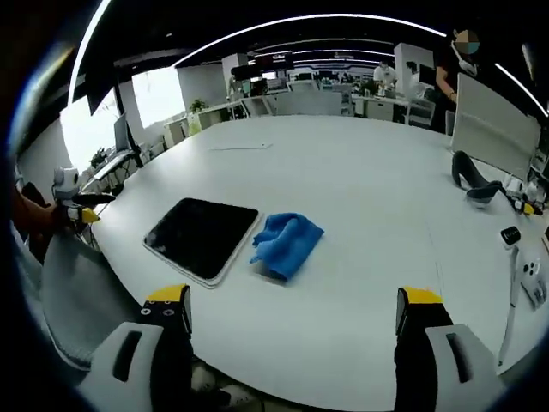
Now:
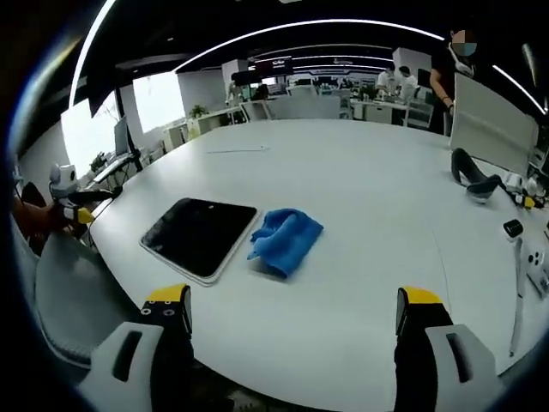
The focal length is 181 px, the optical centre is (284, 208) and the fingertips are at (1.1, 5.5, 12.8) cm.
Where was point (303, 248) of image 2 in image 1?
[303, 252]
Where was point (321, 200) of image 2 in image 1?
[321, 202]
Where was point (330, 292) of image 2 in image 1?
[329, 294]
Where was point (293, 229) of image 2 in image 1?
[294, 233]
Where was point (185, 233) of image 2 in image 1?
[188, 235]
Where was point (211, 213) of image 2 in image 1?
[213, 214]
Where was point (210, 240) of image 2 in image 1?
[213, 243]
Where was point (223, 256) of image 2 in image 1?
[226, 258]
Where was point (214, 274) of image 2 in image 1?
[217, 276]
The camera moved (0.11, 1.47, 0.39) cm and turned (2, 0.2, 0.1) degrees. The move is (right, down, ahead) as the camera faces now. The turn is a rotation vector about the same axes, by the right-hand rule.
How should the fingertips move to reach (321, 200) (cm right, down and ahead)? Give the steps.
Match in image 1: (321, 202)
Lens distortion: small
Without the rotation = (321, 202) rotated by (-2, -0.2, -0.1) degrees = (320, 208)
Shift in y = 208 - 200 = 8 px, too small to triangulate
Estimated depth ~ 33.3 cm
Right of the camera = (x - centre x) * depth / focal length = (321 - 284) * 33.3 / 181 = 6.8 cm
Down from the camera = (y - centre y) * depth / focal length = (200 - 208) * 33.3 / 181 = -1.5 cm
Offset = (right, down, depth) - fingertips = (6.8, -1.5, 33.3) - (1.1, 5.5, 12.8) = (5.7, -7.0, 20.5) cm
Is that point where the fingertips would close? no
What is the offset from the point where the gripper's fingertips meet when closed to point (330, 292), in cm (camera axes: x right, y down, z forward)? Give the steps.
Match in image 1: (329, 294)
Lens distortion: too large to triangulate
Estimated depth ~ 18.9 cm
Right of the camera ~ 5.4 cm
Down from the camera ~ 9.8 cm
Offset = (right, down, depth) - fingertips = (5.4, 9.8, 18.9) - (1.1, 5.5, 12.8) = (4.3, 4.3, 6.1) cm
Is that point where the fingertips would close? no
